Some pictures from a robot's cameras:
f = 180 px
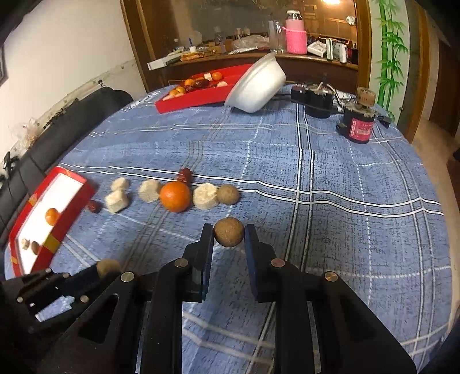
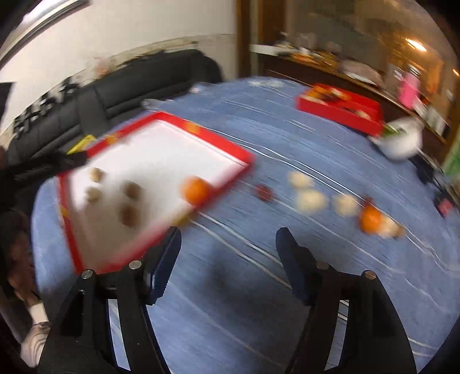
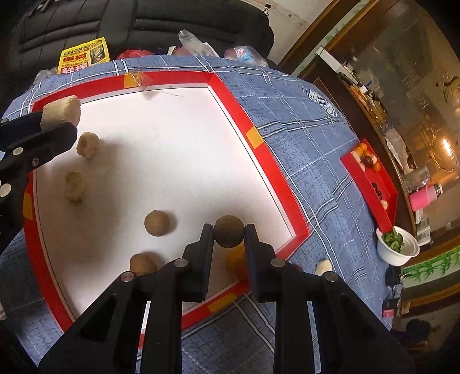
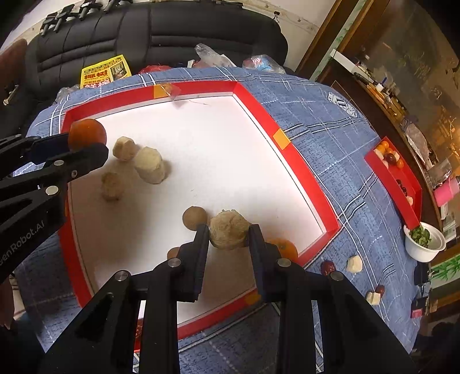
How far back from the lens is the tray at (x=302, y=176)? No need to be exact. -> 21 cm.
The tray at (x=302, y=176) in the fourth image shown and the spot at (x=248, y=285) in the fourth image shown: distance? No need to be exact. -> 14 cm.
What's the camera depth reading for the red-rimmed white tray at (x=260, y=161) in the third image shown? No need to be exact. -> 22 cm.
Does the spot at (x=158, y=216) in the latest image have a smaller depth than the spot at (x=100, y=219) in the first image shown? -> Yes.
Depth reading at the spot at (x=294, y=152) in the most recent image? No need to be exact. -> 21 cm.
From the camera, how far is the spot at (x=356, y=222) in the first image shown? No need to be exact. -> 14 cm.
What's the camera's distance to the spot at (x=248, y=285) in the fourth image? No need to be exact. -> 14 cm.
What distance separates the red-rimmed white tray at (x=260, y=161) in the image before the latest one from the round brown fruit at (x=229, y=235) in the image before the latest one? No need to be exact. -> 13 cm.
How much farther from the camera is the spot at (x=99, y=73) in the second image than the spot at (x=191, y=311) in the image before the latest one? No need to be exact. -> 64 cm.
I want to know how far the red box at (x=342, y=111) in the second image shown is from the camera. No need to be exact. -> 33 cm.
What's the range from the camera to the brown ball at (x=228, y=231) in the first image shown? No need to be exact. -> 11 cm.
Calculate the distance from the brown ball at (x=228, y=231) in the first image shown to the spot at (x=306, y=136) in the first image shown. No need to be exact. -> 22 cm.
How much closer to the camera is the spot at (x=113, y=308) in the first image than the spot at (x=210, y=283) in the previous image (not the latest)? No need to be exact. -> 9 cm.
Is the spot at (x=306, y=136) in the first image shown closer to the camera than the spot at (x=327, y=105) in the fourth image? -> Yes.
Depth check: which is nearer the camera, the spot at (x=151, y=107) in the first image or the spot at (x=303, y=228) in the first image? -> The spot at (x=303, y=228) in the first image.
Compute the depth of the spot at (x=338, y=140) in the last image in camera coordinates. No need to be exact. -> 31 cm.
